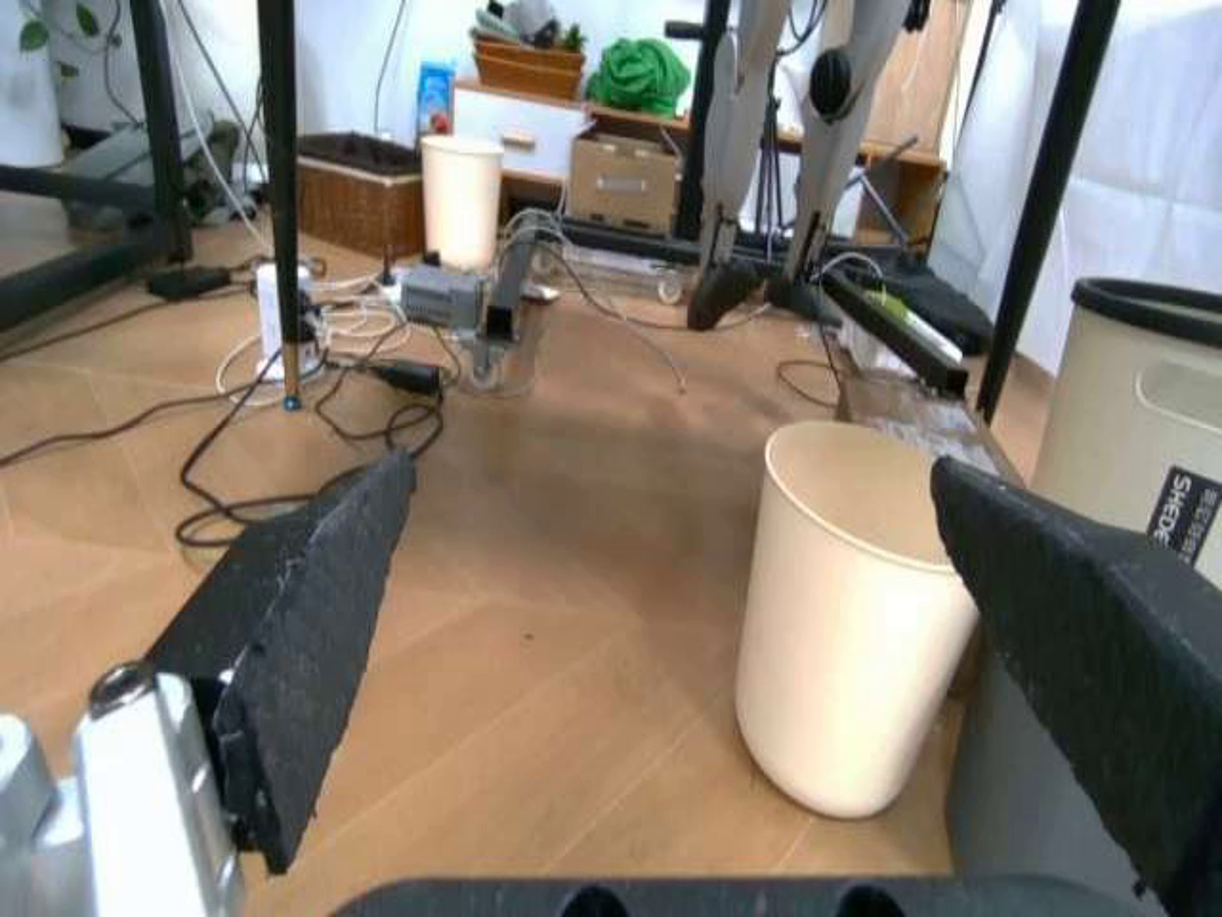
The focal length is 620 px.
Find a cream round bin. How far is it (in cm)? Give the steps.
Position in the image: (860, 621)
Endpoints: (747, 608), (966, 637)
Span in the image = sqrt((966 - 747)**2 + (637 - 608)**2) = 221 px
Real span ~ 19.1 cm
Depth = focal length * real span / span in the image = 620 * 19.1 / 221 = 53.6 cm
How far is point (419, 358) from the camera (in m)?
1.354
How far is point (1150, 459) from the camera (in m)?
0.405
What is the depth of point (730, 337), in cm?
178.6
